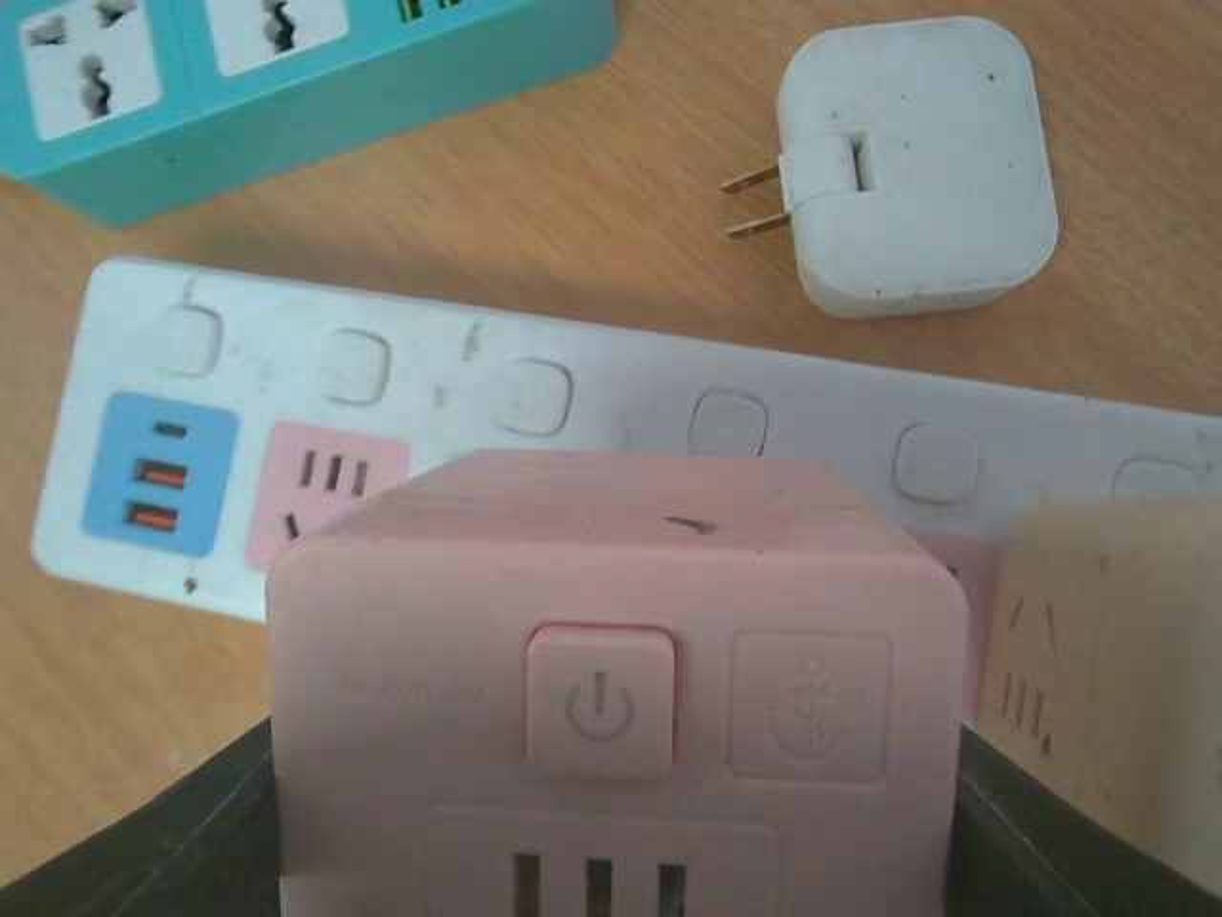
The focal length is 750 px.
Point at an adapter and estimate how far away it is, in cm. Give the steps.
Pixel: (913, 172)
Endpoints: (724, 188), (1045, 152)
Apparent size = sqrt((1045 - 724)**2 + (188 - 152)**2) = 323 px
Actual size ~ 7.1 cm
Distance from the camera = focal length * actual size / apparent size = 750 * 7.1 / 323 = 16.5 cm
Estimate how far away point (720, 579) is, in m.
0.062
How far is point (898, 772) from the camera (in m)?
0.063
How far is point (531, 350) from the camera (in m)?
0.162
